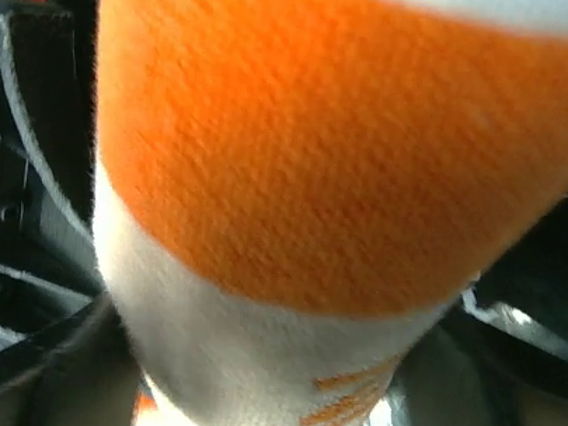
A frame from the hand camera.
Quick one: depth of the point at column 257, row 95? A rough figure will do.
6 cm
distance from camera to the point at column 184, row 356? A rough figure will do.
9 cm
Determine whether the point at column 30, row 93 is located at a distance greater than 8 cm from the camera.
yes
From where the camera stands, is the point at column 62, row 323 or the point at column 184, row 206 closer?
the point at column 184, row 206
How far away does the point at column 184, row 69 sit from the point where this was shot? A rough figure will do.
6 cm
